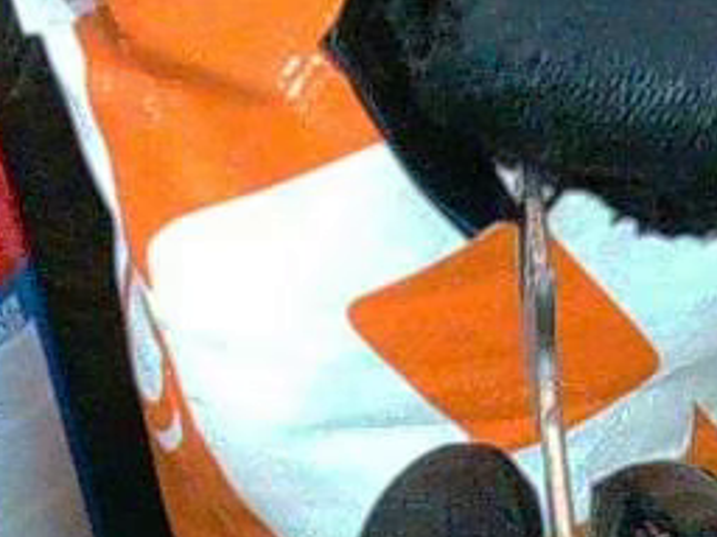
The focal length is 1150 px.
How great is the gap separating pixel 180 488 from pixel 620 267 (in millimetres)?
156

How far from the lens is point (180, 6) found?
0.255m

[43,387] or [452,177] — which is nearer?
[452,177]

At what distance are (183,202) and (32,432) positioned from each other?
11.2 cm

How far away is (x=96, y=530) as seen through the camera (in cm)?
38.5

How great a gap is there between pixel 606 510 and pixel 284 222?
179 millimetres

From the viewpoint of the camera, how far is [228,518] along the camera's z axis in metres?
0.321

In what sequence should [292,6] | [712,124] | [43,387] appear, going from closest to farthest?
[712,124] → [292,6] → [43,387]

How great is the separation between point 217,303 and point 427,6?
19.4cm

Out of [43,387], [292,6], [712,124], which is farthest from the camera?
[43,387]

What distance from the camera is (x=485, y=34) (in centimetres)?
8.2

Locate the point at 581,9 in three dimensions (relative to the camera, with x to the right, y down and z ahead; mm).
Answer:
(15, -18, 79)

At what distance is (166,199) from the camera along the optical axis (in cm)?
28.1

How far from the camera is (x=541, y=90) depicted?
79 mm

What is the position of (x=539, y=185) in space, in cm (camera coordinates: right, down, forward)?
(1.4, -0.6, 8.6)

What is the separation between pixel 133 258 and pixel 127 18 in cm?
6.8

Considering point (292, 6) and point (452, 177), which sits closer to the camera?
point (452, 177)

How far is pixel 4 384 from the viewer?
336 millimetres

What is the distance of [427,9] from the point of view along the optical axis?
89 mm

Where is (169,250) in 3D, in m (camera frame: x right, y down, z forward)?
(-0.046, -0.003, 0.284)

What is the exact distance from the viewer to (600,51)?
7.8 cm

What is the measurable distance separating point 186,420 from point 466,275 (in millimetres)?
98
